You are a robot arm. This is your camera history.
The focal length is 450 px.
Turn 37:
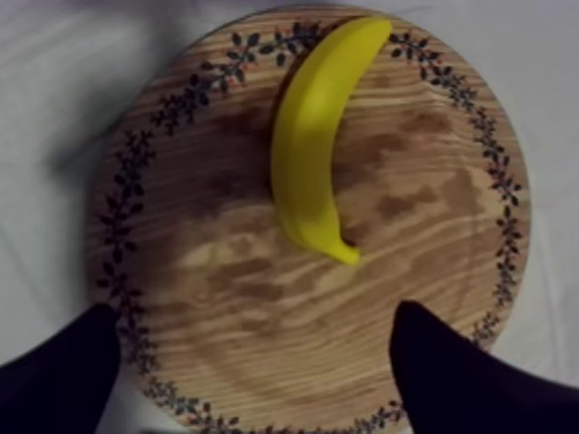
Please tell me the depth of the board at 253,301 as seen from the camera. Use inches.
10.9

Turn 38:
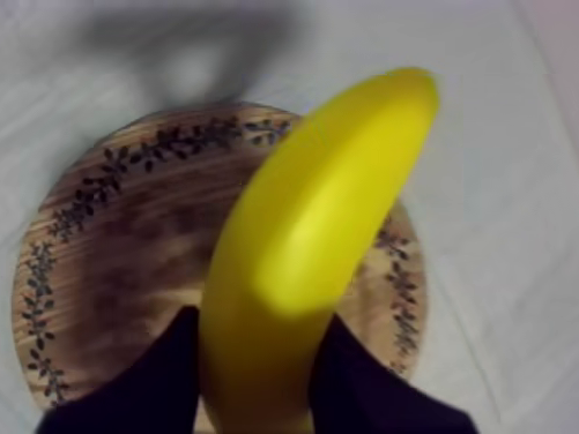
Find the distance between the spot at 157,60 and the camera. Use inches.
11.0

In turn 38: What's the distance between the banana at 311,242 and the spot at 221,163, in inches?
8.3

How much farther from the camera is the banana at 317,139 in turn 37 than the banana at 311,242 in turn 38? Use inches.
5.4

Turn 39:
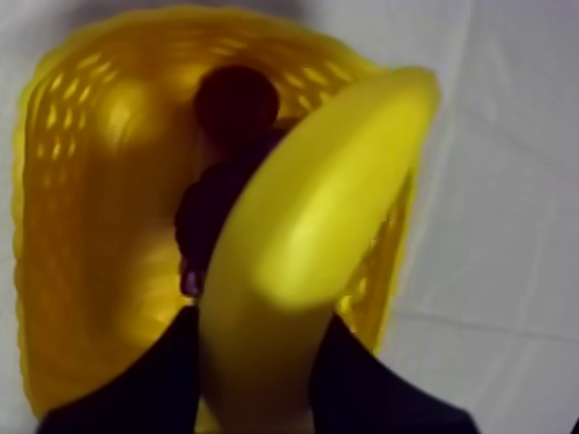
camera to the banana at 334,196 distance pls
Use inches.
3.6

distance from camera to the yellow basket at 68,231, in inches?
8.5

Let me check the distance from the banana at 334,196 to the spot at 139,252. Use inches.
8.2

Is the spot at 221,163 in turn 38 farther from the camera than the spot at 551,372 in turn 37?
No.

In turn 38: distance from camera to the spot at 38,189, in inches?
10.5

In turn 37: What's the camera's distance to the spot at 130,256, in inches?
9.8

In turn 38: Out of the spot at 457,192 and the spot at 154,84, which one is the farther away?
spot at 457,192

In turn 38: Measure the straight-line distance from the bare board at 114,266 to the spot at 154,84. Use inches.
4.9

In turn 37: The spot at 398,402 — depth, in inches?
12.2

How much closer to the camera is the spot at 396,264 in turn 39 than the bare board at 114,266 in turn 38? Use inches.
2.4

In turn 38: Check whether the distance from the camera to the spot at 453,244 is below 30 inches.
Yes.

